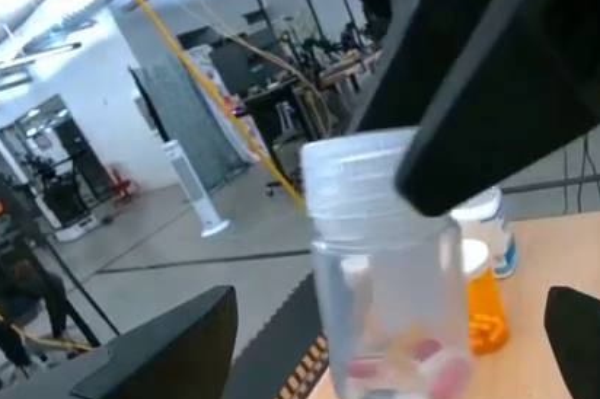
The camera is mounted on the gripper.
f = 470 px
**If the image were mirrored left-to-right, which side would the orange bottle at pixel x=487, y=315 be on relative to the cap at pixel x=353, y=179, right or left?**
left

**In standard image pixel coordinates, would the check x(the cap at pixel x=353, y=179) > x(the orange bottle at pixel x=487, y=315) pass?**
no

